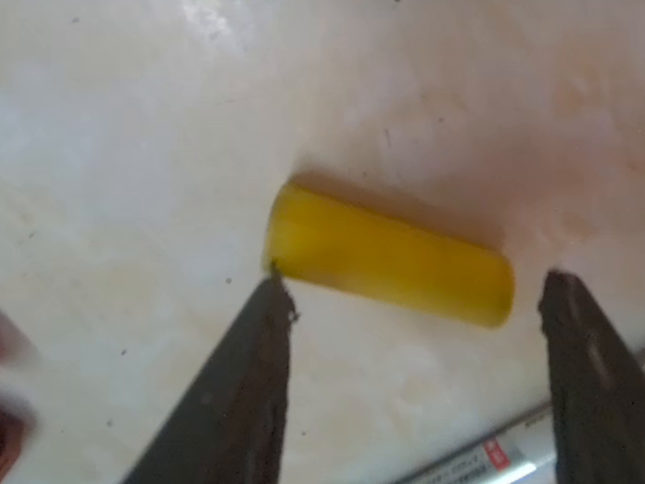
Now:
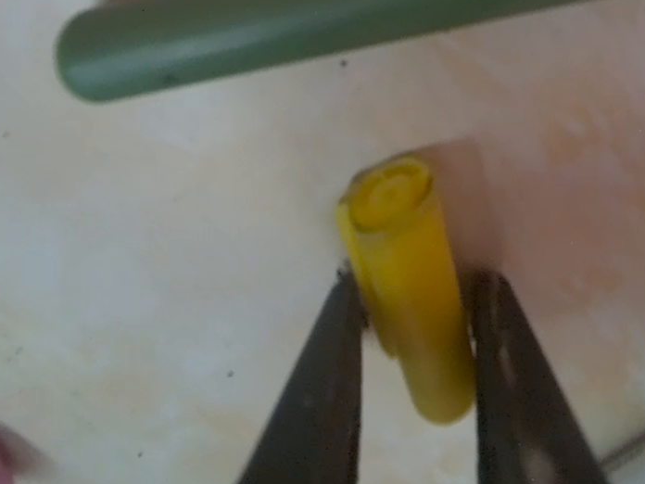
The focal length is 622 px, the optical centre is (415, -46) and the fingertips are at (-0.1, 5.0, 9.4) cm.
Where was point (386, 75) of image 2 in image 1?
[431, 14]
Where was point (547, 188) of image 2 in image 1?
[548, 139]
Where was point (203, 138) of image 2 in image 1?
[257, 49]
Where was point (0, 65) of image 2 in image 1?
out of view
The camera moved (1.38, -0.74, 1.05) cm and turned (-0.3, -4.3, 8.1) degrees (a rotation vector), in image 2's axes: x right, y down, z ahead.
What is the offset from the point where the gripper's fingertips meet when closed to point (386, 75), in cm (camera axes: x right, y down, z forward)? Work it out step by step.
In image 1: (431, 14)
Lens distortion: small
Corrected for the turn = (431, 14) rotated by (0.3, 4.3, -8.1) degrees = (486, 5)
Shift in x = 486 − 386 = 100 px
Pixels from centre = 486 − 415 = 71 px
Depth = (focal length × move right − pixels from centre × move ahead) / shift = (622 × 1.38 − 71 × 1.05) / 100 = (858.36 − 74.55) / 100 = 783.81 / 100 = 7.8 cm
Right of the camera = (x − centre x) × depth / focal length = (386 − 415) × 7.8 / 622 = -0.4 cm
Down from the camera = (y − centre y) × depth / focal length = (75 − (-46)) × 7.8 / 622 = 1.5 cm
Offset = (right, down, depth) − fingertips = (-0.4, 1.5, 7.8) − (-0.1, 5.0, 9.4) = (-0.3, -3.5, -1.6) cm
Between the fingers? no
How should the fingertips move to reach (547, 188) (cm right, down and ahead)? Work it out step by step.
In image 1: (548, 139)
Lens distortion: small
Corrected for the turn = (548, 139) rotated by (0.3, 4.3, -8.1) degrees = (623, 115)
Shift in x = 623 − 547 = 76 px
Pixels from centre = 623 − 415 = 208 px
Depth = (focal length × move right − pixels from centre × move ahead) / shift = (622 × 1.38 − 208 × 1.05) / 76 = (858.36 − 218.4) / 76 = 639.96 / 76 = 8.4 cm
Right of the camera ≈ 1.8 cm
Down from the camera ≈ 3.0 cm
Offset = (right, down, depth) − fingertips = (1.8, 3.0, 8.4) − (-0.1, 5.0, 9.4) = (1.9, -2.0, -1.0) cm
Between the fingers? no
